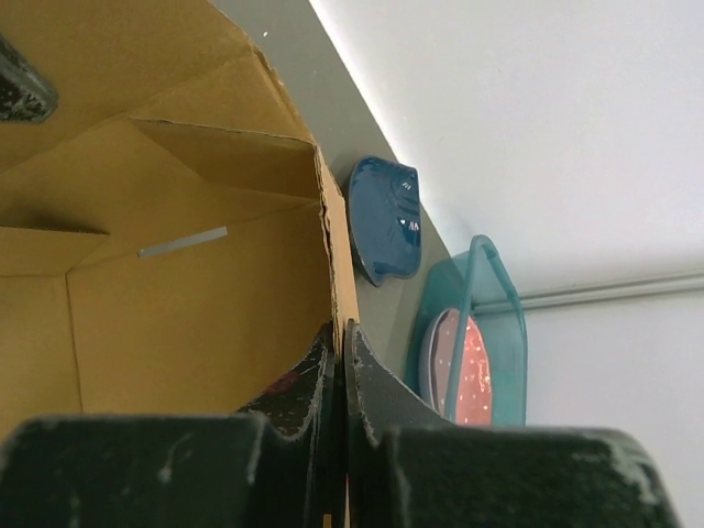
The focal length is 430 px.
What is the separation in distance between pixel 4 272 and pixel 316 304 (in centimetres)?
15.3

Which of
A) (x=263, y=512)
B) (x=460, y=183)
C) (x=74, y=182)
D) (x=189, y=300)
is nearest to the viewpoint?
(x=263, y=512)

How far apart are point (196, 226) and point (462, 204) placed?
54.7 cm

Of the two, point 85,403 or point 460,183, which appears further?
point 460,183

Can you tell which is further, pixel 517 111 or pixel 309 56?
pixel 517 111

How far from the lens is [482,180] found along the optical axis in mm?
647

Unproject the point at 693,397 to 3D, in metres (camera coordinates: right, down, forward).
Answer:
(0.443, 0.168, 0.552)

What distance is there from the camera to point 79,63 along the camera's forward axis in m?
0.132

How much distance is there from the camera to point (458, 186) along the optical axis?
0.667 meters

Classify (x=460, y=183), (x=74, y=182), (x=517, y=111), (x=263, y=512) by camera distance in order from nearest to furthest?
(x=263, y=512) < (x=74, y=182) < (x=517, y=111) < (x=460, y=183)

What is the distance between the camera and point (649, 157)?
1.789 feet

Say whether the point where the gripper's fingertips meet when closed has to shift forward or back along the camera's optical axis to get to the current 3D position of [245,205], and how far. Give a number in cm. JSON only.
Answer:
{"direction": "forward", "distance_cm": 5.2}

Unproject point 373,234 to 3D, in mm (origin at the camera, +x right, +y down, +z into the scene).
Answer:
(26, -39, 512)

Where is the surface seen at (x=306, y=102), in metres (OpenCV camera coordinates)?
(-0.050, -0.182, 0.473)

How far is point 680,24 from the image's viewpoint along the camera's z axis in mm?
441

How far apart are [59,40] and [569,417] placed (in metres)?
0.696

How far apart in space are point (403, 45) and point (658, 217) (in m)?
0.427

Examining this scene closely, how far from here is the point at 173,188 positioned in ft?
0.661

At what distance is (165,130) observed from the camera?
0.547ft

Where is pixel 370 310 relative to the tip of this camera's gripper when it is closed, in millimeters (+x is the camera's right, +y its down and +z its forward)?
(25, 30, 356)

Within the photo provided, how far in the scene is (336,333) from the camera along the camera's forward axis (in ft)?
0.387

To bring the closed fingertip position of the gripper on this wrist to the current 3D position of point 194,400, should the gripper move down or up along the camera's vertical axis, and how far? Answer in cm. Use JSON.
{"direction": "down", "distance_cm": 4.4}

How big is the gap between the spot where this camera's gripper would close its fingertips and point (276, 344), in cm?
5.7

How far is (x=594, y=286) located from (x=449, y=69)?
0.441m

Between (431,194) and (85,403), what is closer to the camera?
(85,403)

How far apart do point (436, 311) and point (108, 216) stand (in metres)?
0.470

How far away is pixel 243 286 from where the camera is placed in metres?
0.202
